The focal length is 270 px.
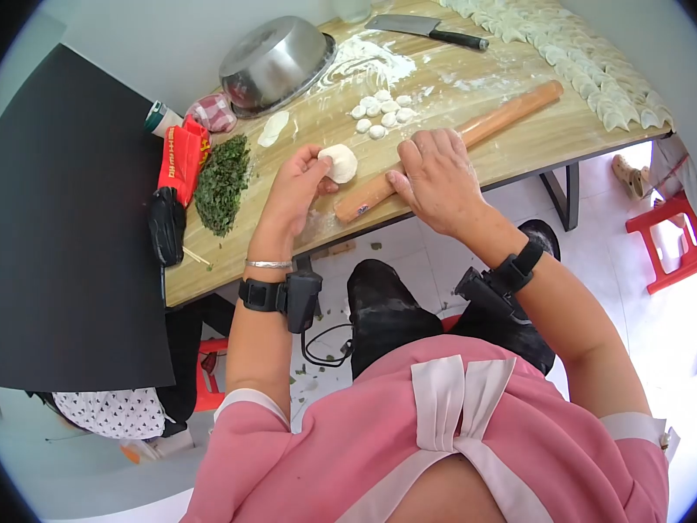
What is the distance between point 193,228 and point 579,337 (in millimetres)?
661

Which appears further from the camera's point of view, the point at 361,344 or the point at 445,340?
the point at 361,344

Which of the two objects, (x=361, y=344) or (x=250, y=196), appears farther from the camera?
(x=361, y=344)

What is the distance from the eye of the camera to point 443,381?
0.229m

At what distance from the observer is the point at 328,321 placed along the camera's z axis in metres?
1.133

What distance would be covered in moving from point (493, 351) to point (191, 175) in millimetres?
651

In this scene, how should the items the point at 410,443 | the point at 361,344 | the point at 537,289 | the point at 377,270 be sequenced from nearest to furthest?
the point at 410,443 < the point at 537,289 < the point at 361,344 < the point at 377,270

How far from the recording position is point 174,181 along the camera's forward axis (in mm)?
528

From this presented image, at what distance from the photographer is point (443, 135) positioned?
0.906ft

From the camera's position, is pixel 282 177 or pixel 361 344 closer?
pixel 282 177

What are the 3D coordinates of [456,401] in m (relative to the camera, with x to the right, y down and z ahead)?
(0.092, 0.121, 0.197)

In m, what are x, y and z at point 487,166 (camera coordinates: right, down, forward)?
(0.177, -0.122, 0.296)

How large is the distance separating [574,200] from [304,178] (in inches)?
37.61

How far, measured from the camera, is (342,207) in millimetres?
332

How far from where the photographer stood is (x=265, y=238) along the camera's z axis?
0.299m

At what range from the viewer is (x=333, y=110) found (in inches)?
16.09

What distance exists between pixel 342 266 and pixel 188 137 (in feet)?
2.610

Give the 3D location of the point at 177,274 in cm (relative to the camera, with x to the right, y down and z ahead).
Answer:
(-37.2, 2.7, 49.6)

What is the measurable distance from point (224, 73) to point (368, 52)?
0.985 ft

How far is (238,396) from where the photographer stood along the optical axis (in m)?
0.253

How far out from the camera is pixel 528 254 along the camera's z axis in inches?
9.24

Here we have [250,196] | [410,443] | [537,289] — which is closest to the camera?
[410,443]

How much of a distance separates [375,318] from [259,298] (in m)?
0.291
